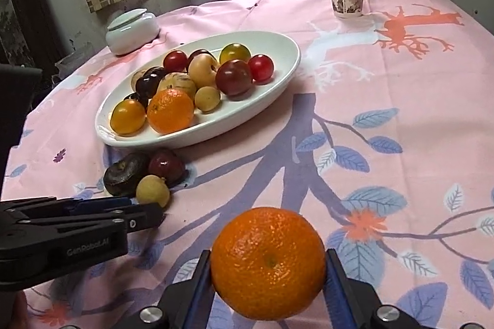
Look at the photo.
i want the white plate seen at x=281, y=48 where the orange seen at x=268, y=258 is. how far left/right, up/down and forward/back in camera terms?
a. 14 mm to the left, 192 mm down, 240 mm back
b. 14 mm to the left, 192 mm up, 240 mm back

a

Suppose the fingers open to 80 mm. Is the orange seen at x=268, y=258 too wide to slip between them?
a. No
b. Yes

a

